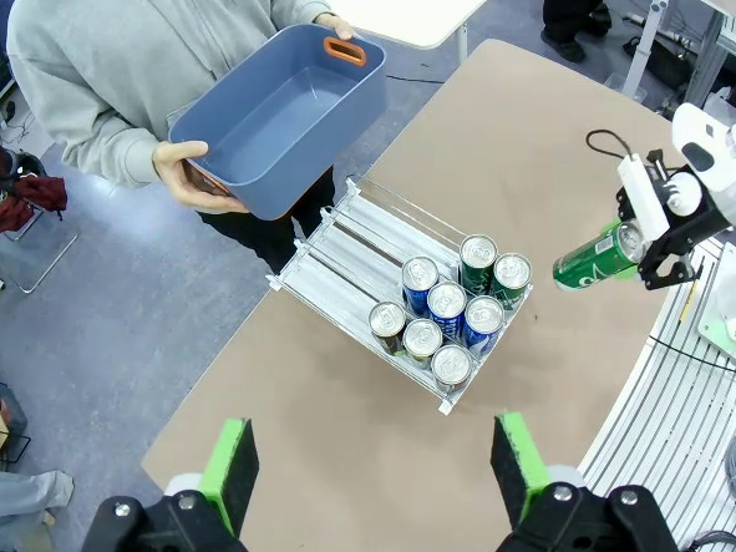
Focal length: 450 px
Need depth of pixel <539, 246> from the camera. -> 0.736 m
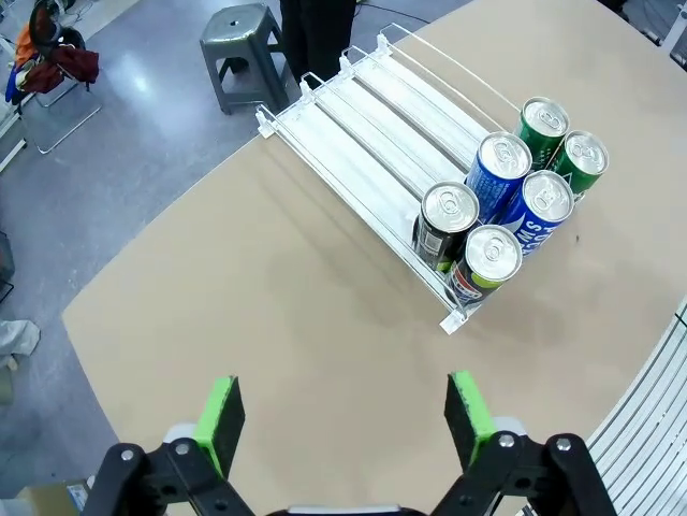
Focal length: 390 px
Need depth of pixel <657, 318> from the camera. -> 0.391 m
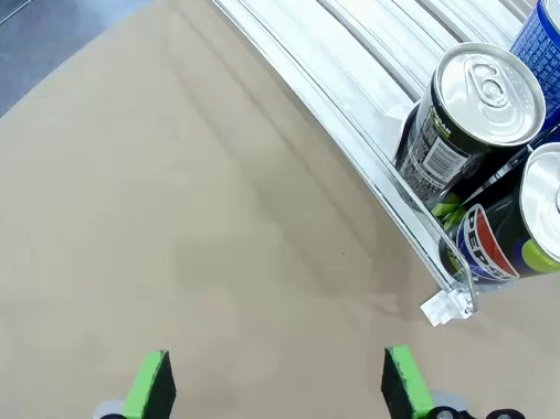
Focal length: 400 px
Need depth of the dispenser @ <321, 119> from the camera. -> 0.280 m
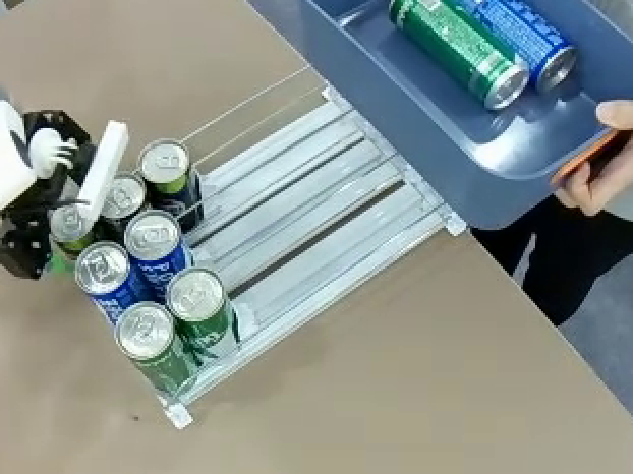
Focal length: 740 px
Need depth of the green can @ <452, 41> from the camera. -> 0.609 m
